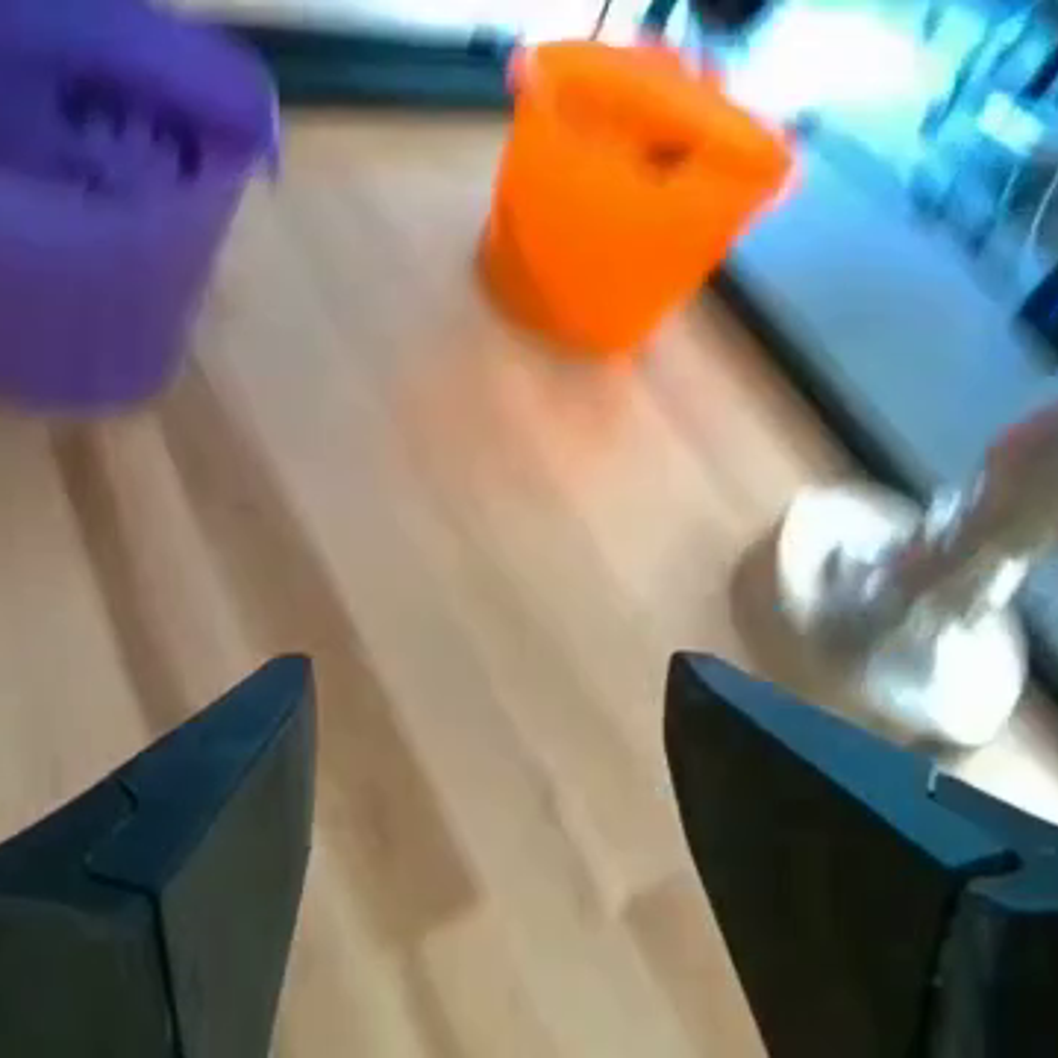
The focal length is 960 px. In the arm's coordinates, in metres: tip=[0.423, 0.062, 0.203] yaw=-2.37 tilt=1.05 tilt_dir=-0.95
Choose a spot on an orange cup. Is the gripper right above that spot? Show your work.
Orange cup: pixel (633, 180)
Where the gripper would land: (256, 1048)
Gap right in the picture ≈ 0.121 m
Gap up in the picture ≈ 0.338 m
Picture right, in the arm's axes = (cos(yaw), sin(yaw)) = (cos(-2.37), sin(-2.37)) = (-0.717, -0.697)
Picture up, in the arm's axes = (-sin(yaw), cos(yaw)) = (0.697, -0.717)
Move = gap right * picture right + gap up * picture up = 0.121 * (-0.717, -0.697) + 0.338 * (0.697, -0.717) = (0.149, -0.327) m
Target = tip + move = (0.423, 0.062) + (0.149, -0.327) = (0.572, -0.265) m
Length of the move = sqrt(0.149^2 + (-0.327)^2) = 0.359 m
Lined up (within 0.02 m)? 0.359 >= 0.02, so no
